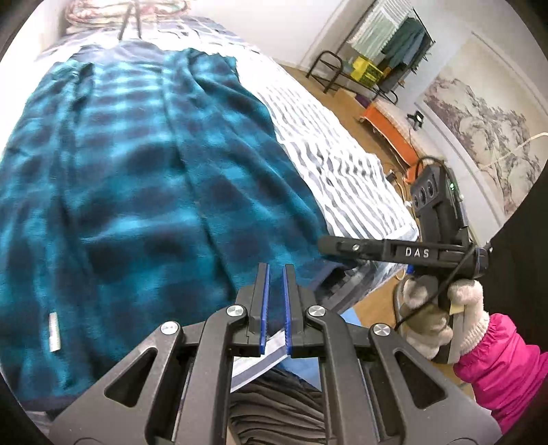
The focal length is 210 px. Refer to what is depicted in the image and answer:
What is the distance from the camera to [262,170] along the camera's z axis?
0.813ft

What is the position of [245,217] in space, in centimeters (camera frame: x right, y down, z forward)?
(-2.9, -0.1, 21.3)

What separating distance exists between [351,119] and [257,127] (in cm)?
175.5

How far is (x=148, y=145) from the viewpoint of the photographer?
0.203m

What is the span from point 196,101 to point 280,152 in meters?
0.152

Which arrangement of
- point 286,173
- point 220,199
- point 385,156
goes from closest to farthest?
point 220,199, point 286,173, point 385,156

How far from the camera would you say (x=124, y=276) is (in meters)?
0.139

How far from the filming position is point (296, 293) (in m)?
0.093

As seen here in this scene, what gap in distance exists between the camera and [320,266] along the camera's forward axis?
227mm

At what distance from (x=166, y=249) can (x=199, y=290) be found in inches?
1.83

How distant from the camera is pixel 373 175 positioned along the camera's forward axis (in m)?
0.426

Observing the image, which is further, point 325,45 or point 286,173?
point 325,45

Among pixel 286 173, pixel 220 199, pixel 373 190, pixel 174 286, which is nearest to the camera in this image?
pixel 174 286

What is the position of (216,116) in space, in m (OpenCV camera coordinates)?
(-0.080, -0.144, 0.265)

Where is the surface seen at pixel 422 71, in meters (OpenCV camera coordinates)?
(2.367, -2.351, 2.092)

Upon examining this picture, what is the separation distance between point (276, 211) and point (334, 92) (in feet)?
7.209

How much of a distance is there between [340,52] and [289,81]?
183.7 centimetres

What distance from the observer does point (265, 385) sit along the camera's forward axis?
277 mm

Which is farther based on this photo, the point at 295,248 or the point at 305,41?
the point at 305,41

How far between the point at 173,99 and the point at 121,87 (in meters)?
0.139

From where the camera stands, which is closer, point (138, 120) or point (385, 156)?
point (138, 120)

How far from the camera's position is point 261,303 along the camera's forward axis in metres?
0.087

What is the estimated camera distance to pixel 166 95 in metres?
0.258
